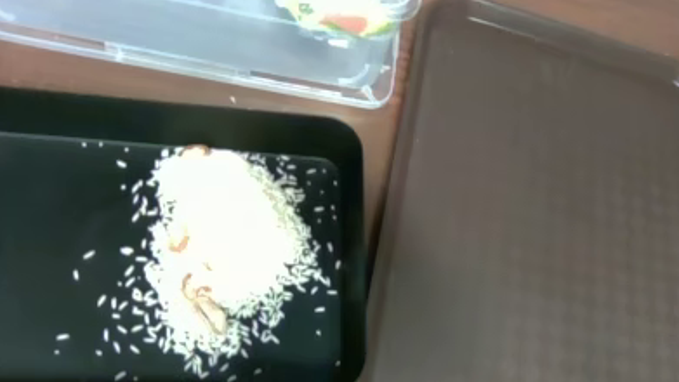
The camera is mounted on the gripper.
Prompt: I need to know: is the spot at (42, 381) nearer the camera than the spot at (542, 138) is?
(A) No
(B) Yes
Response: (B) Yes

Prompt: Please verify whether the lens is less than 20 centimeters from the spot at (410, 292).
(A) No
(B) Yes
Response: (A) No

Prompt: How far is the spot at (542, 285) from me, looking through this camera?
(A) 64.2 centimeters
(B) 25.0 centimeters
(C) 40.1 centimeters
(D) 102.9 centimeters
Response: (C) 40.1 centimeters

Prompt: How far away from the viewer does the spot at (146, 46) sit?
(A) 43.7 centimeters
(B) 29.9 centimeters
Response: (A) 43.7 centimeters

